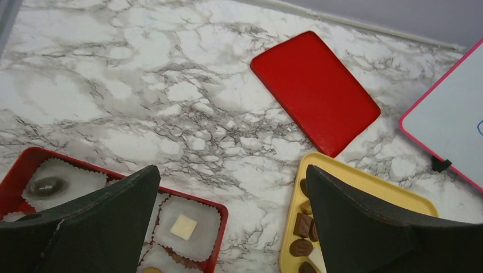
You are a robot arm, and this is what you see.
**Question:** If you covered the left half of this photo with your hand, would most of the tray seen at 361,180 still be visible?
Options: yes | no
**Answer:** yes

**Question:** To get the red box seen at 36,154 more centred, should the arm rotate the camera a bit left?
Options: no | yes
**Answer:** yes

